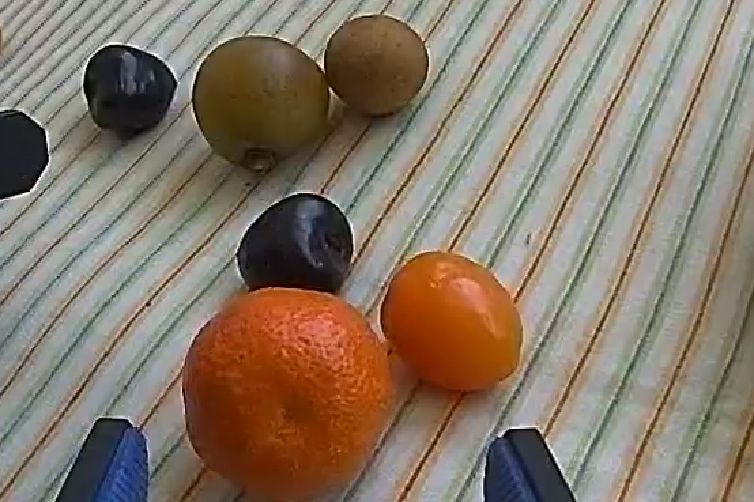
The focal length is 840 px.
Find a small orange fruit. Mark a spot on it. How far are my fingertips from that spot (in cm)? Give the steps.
Where the fingertips would meet: pixel (315, 462), depth ≈ 12.9 cm
Small orange fruit: pixel (290, 377), depth ≈ 13.3 cm
Forward = object depth − fingertip depth = 13.3 − 12.9 = 0.4 cm
Right of the fingertips ≈ -0.4 cm
Down from the fingertips ≈ -1.3 cm
Total distance = √(forward² + right² + down²) = √(0.4² + (-0.4)² + (-1.3)²) = 1.4 cm
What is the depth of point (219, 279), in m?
0.189
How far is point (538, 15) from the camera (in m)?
0.221
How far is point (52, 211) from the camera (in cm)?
21.8
